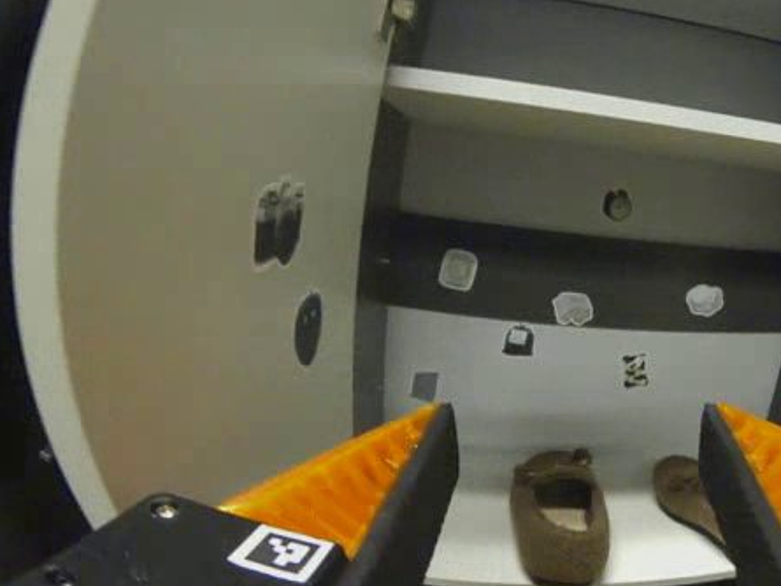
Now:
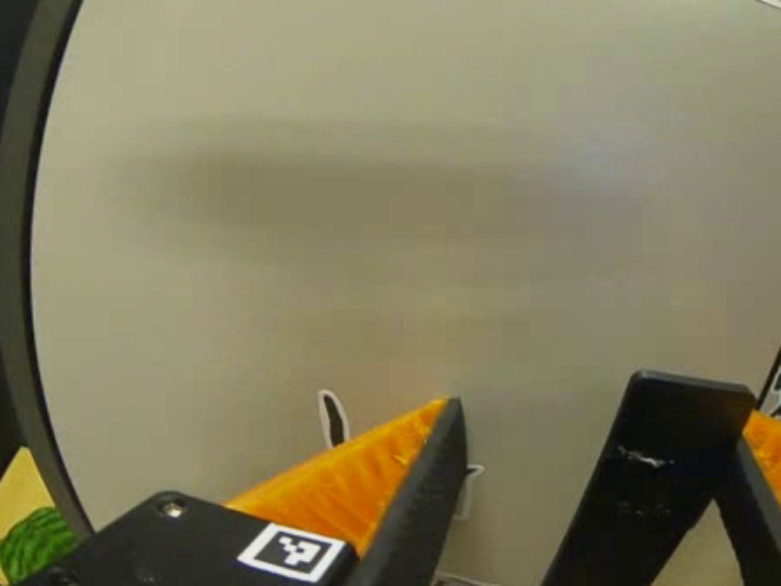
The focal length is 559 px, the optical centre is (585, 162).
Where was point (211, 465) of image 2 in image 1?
hidden
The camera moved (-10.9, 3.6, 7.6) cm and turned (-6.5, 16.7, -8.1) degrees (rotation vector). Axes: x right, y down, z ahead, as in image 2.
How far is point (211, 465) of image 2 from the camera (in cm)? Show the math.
In image 1: hidden, so can't triangulate
Depth ≈ 11.5 cm
